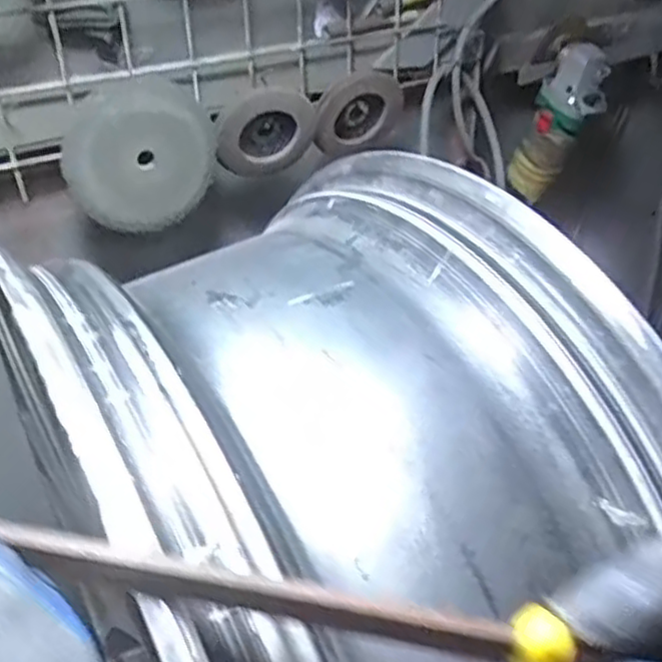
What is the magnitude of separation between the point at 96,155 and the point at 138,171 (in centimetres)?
3.5

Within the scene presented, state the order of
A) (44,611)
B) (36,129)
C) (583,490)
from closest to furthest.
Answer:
(44,611)
(583,490)
(36,129)

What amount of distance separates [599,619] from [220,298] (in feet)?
0.744

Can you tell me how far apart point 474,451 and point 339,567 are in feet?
0.250

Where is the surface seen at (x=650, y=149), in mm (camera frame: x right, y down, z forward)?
(479, -271, 1080)

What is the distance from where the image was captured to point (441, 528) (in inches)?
11.21

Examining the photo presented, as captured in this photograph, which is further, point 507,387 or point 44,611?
point 507,387

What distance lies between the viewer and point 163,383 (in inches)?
10.87

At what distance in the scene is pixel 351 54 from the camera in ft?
2.188

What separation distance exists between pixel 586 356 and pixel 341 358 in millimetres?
109

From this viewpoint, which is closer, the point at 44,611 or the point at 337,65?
the point at 44,611

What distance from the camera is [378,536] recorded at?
277 millimetres

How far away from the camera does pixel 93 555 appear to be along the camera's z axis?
0.668 feet

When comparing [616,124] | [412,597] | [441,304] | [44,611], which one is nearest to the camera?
[44,611]

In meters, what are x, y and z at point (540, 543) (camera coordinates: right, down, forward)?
(0.085, 0.086, 0.290)

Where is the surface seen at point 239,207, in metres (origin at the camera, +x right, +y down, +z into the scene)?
(-0.091, -0.123, 0.727)

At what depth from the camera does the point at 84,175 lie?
0.586 metres

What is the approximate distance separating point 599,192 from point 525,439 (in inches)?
38.06

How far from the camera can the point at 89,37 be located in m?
0.550

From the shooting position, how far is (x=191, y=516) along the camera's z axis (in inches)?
9.59

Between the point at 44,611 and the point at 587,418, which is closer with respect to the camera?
the point at 44,611

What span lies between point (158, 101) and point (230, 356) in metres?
0.344

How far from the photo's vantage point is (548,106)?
0.833 m
